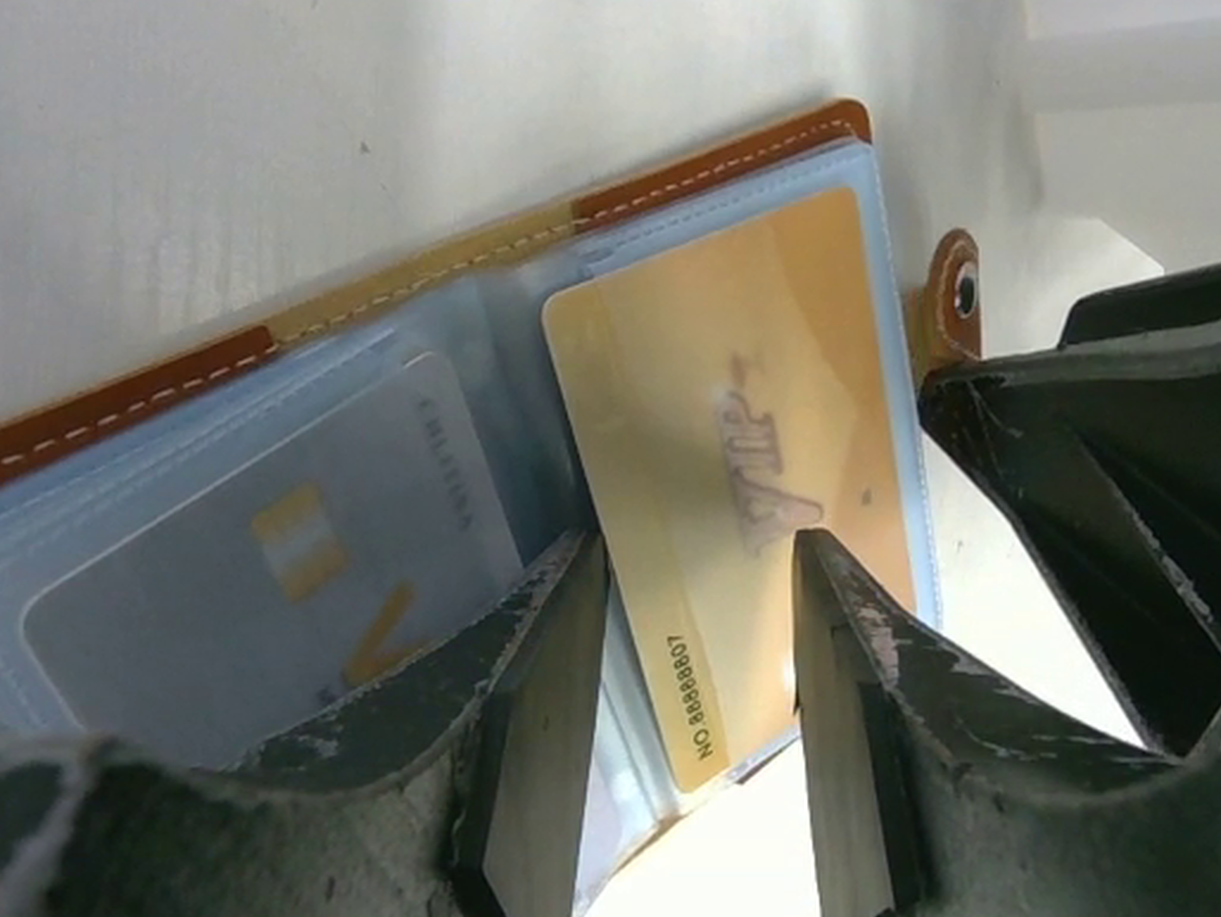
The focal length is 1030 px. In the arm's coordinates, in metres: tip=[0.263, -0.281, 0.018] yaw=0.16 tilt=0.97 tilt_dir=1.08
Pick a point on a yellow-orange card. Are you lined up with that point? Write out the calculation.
Yellow-orange card: pixel (739, 457)
Going straight down, the gripper lands at: (666, 543)
Error right in the picture: about 0.014 m
Error up in the picture: about 0.012 m
Picture right, in the arm's axes = (cos(yaw), sin(yaw)) = (cos(0.16), sin(0.16)) = (0.987, 0.159)
Picture up, in the arm's axes = (-sin(yaw), cos(yaw)) = (-0.159, 0.987)
Move = error right * picture right + error up * picture up = 0.014 * (0.987, 0.159) + 0.012 * (-0.159, 0.987) = (0.012, 0.014) m
Goal = tip + move = (0.263, -0.281) + (0.012, 0.014) = (0.275, -0.267) m
Length of the move = sqrt(0.012^2 + 0.014^2) = 0.018 m
Lined up (within 0.02 m)? 0.018 < 0.02, so yes
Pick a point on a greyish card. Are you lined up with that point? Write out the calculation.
Greyish card: pixel (276, 573)
Going straight down, the gripper lands at: (666, 543)
Error right in the picture: about -0.056 m
Error up in the picture: about 0.007 m (measured parallel to the ground, though from here the point appears below the landing spot)
Picture right, in the arm's axes = (cos(yaw), sin(yaw)) = (cos(0.16), sin(0.16)) = (0.987, 0.159)
Picture up, in the arm's axes = (-sin(yaw), cos(yaw)) = (-0.159, 0.987)
Move = error right * picture right + error up * picture up = -0.056 * (0.987, 0.159) + 0.007 * (-0.159, 0.987) = (-0.056, -0.002) m
Goal = tip + move = (0.263, -0.281) + (-0.056, -0.002) = (0.207, -0.283) m
Length of the move = sqrt((-0.056)^2 + (-0.002)^2) = 0.056 m
Lined up (within 0.02 m)? 0.056 >= 0.02, so no
